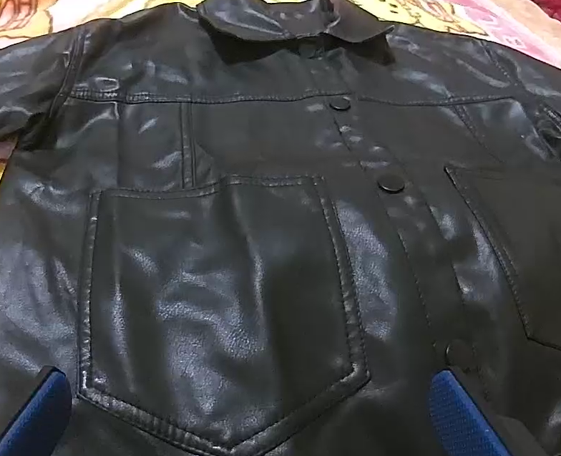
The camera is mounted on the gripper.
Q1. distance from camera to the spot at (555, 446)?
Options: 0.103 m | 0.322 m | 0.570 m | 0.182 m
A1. 0.182 m

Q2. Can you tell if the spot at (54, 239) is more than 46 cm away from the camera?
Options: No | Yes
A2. No

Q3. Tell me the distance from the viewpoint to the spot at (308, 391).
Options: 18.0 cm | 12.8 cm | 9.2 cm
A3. 18.0 cm

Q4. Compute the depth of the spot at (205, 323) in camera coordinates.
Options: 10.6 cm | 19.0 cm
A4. 19.0 cm

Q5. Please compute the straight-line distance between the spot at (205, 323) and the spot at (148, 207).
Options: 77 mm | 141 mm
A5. 77 mm

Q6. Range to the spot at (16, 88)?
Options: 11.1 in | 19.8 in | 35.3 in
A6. 11.1 in

